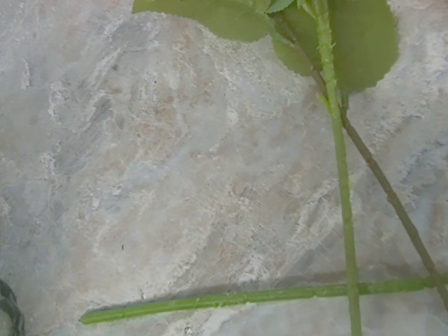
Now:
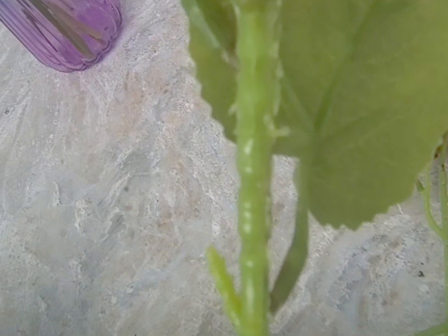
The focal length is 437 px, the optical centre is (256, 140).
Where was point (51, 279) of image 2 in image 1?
[17, 176]
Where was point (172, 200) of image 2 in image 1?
[175, 81]
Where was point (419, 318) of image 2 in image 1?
out of view
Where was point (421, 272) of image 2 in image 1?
out of view
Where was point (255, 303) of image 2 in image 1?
moved
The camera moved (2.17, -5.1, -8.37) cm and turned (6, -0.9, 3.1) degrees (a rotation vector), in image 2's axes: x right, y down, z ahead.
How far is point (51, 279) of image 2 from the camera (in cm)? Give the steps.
Same point in image 1: (17, 176)
Lens distortion: small, but non-square pixels can throw off triangulation
Estimated depth ≈ 38.5 cm
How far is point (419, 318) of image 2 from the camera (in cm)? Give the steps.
Same point in image 1: out of view, so can't triangulate
Estimated depth ≈ 27.4 cm
